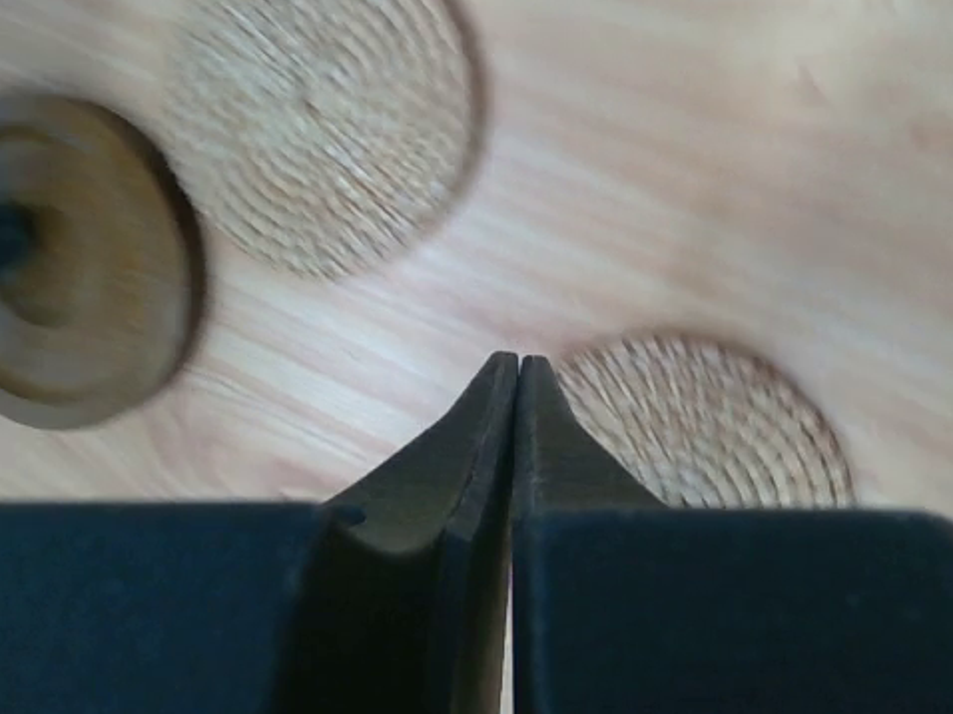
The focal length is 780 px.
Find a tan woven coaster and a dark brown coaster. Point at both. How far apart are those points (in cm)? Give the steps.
Tan woven coaster: pixel (321, 116), depth ≈ 23.0 cm
Dark brown coaster: pixel (82, 332), depth ≈ 25.2 cm
Offset in the image plane ≈ 10.8 cm
Depth offset = 25.2 - 23.0 = 2.2 cm
Total distance = √(offset in the image plane² + depth offset²) = √(10.8² + 2.2²) = 11.0 cm
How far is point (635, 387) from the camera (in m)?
0.22
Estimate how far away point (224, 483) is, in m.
0.26
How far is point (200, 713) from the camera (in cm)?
2.8
